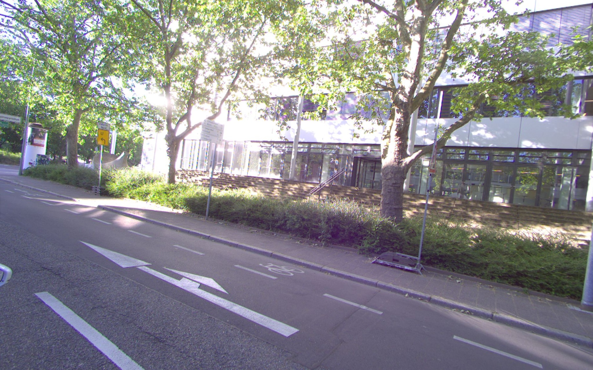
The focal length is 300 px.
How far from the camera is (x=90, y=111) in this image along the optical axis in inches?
784

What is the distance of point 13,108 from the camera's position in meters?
37.9

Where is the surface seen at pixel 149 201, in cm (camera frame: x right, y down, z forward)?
(-668, 35, 1372)

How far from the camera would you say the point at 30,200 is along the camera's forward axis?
37.0 feet

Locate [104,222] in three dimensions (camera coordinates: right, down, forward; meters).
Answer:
(-5.59, 0.82, 8.80)

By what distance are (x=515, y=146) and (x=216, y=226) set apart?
55.7ft

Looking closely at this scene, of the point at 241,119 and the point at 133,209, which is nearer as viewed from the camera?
the point at 133,209

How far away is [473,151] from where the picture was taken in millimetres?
22632

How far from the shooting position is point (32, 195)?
13.0 m

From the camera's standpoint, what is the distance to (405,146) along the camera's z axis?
8.67 meters

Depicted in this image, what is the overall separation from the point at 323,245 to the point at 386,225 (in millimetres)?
1878

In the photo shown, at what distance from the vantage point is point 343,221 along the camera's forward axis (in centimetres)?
871

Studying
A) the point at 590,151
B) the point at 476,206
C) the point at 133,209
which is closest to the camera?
the point at 133,209

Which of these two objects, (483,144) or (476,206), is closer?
(476,206)

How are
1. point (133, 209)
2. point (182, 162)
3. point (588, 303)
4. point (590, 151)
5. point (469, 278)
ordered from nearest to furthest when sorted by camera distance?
point (588, 303) → point (469, 278) → point (133, 209) → point (590, 151) → point (182, 162)

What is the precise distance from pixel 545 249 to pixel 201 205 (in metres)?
10.9

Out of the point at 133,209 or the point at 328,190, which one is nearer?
the point at 133,209

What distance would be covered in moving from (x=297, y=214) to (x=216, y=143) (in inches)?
165

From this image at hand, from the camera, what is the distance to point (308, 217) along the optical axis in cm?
956

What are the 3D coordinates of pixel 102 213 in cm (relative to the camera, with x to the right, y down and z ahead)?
(-682, 68, 1064)

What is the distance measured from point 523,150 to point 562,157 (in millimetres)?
1757

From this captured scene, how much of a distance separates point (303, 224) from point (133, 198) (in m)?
9.47

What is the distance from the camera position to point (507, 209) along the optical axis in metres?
13.6
